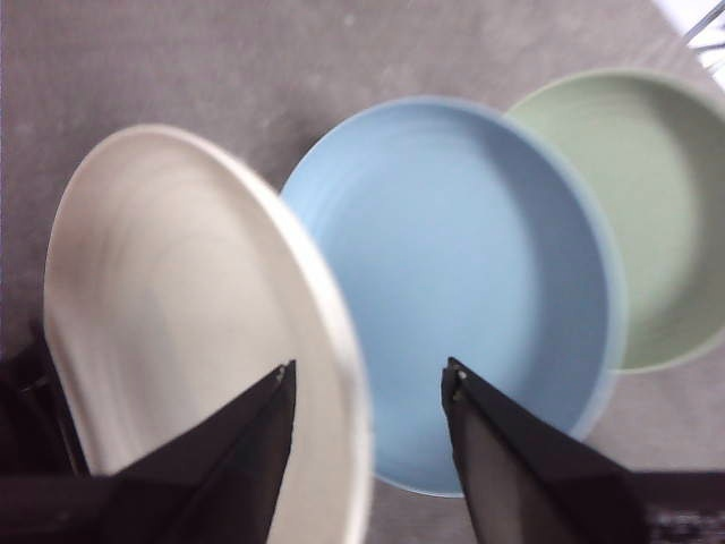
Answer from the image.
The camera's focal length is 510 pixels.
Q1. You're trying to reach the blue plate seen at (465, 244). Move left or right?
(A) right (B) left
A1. (A)

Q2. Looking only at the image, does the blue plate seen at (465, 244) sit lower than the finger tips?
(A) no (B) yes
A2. (A)

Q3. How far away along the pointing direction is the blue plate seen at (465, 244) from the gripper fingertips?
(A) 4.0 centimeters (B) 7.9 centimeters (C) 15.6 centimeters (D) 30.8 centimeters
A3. (C)

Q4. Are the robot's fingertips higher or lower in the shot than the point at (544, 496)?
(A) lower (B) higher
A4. (B)

